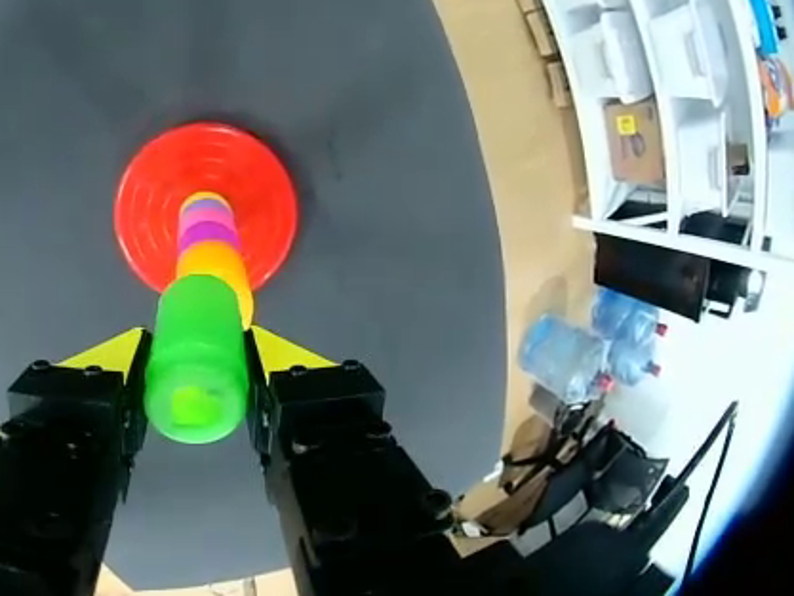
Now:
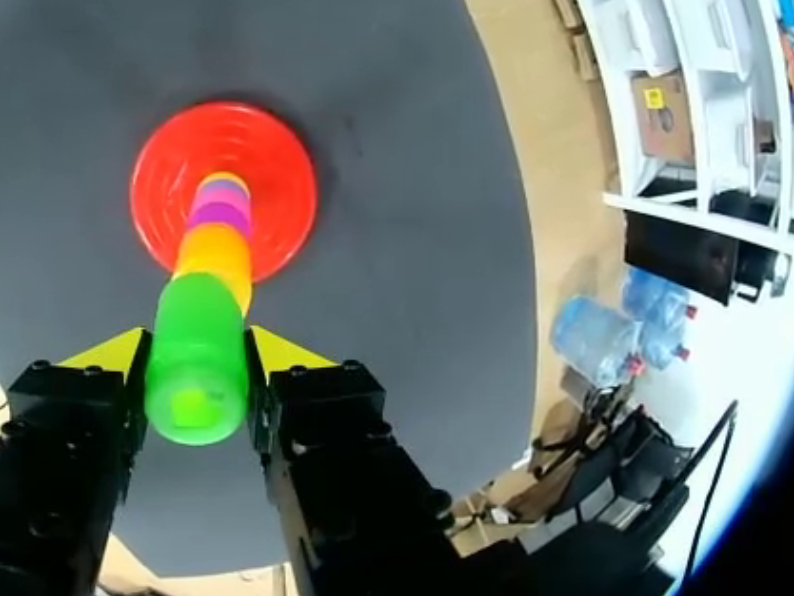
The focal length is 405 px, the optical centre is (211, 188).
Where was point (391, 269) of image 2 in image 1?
[367, 288]
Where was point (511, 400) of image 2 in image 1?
[484, 415]
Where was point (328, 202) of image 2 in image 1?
[307, 222]
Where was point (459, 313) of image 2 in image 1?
[433, 330]
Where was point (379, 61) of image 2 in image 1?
[361, 87]
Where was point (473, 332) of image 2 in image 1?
[446, 349]
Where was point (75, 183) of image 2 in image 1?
[58, 196]
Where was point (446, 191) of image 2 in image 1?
[422, 213]
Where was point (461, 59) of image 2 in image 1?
[440, 87]
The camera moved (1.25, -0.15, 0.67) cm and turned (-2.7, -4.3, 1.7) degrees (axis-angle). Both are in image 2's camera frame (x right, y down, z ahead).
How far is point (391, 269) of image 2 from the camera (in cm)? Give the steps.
Same point in image 1: (367, 288)
Lens distortion: too large to triangulate
Depth ≈ 37.6 cm
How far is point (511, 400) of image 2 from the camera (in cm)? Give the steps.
Same point in image 1: (484, 415)
Lens distortion: too large to triangulate
Depth ≈ 38.0 cm
